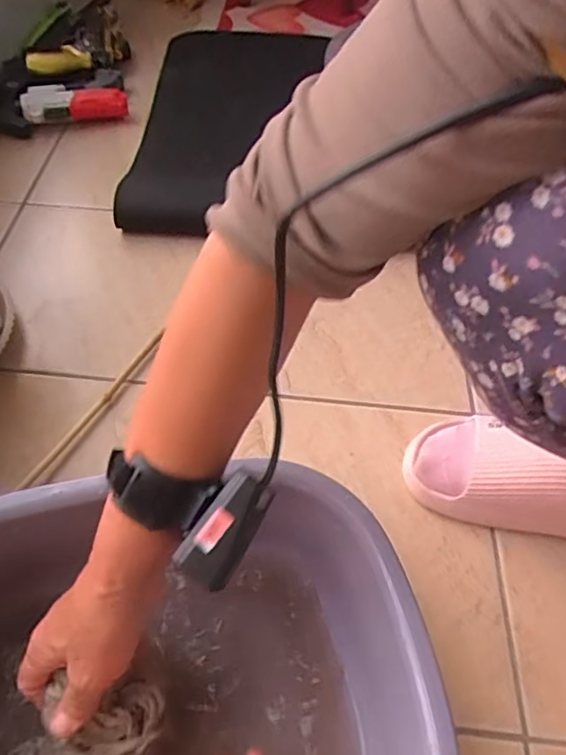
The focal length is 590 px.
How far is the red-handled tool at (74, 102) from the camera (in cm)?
93.9
